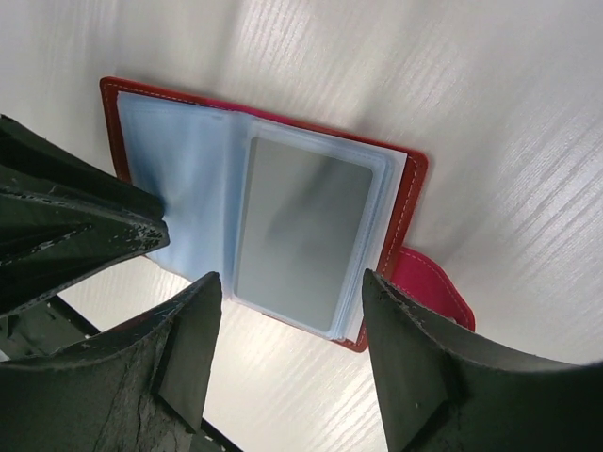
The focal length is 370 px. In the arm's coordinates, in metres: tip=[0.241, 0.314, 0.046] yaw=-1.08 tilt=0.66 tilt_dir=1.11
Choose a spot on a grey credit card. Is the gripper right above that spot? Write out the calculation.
Grey credit card: at (304, 201)
Going straight down, the gripper lands at: (314, 256)
Gap right in the picture ≈ -0.005 m
Gap up in the picture ≈ 0.025 m
Picture right, in the arm's axes = (cos(yaw), sin(yaw)) = (cos(-1.08), sin(-1.08)) = (0.471, -0.882)
Picture up, in the arm's axes = (-sin(yaw), cos(yaw)) = (0.882, 0.471)
Move = gap right × picture right + gap up × picture up = -0.005 × (0.471, -0.882) + 0.025 × (0.882, 0.471) = (0.020, 0.016) m
Target = tip + move = (0.241, 0.314) + (0.020, 0.016) = (0.261, 0.330) m
Length of the move = √(0.020² + 0.016²) = 0.026 m
Lined up (within 0.02 m)? 0.026 ≥ 0.02, so no
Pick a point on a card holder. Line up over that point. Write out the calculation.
Card holder: at (205, 154)
Going straight down, the gripper lands at: (314, 256)
Gap right in the picture ≈ -0.056 m
Gap up in the picture ≈ 0.042 m
Picture right, in the arm's axes = (cos(yaw), sin(yaw)) = (cos(-1.08), sin(-1.08)) = (0.471, -0.882)
Picture up, in the arm's axes = (-sin(yaw), cos(yaw)) = (0.882, 0.471)
Move = gap right × picture right + gap up × picture up = -0.056 × (0.471, -0.882) + 0.042 × (0.882, 0.471) = (0.011, 0.069) m
Target = tip + move = (0.241, 0.314) + (0.011, 0.069) = (0.252, 0.383) m
Length of the move = √(0.011² + 0.069²) = 0.070 m
Lined up to begin with (within 0.02 m)? 0.070 ≥ 0.02, so no
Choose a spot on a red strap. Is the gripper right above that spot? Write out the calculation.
Red strap: at (417, 277)
Going straight down, the gripper lands at: (314, 256)
Gap right in the picture ≈ 0.046 m
Gap up in the picture ≈ -0.003 m
Picture right, in the arm's axes = (cos(yaw), sin(yaw)) = (cos(-1.08), sin(-1.08)) = (0.471, -0.882)
Picture up, in the arm's axes = (-sin(yaw), cos(yaw)) = (0.882, 0.471)
Move = gap right × picture right + gap up × picture up = 0.046 × (0.471, -0.882) + (-0.003) × (0.882, 0.471) = (0.019, -0.042) m
Target = tip + move = (0.241, 0.314) + (0.019, -0.042) = (0.260, 0.272) m
Length of the move = √(0.019² + (-0.042)²) = 0.046 m
Lined up (within 0.02 m)? 0.046 ≥ 0.02, so no
